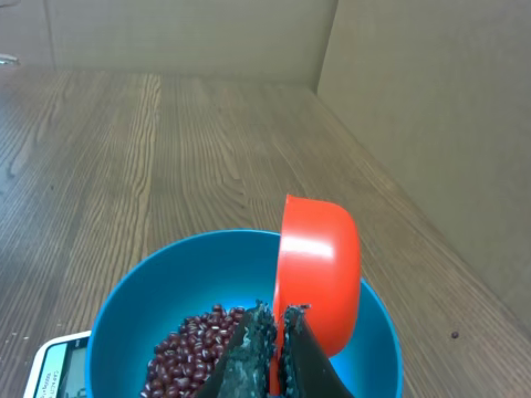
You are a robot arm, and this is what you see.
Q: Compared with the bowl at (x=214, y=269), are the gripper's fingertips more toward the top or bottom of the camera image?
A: bottom
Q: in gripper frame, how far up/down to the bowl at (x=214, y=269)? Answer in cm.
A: down: 9.1 centimetres
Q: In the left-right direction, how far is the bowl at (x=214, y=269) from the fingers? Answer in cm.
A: left: 5.3 centimetres
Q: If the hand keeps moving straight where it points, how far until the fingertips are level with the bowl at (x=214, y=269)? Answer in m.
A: 0.151 metres
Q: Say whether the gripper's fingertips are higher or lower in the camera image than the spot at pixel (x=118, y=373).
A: higher
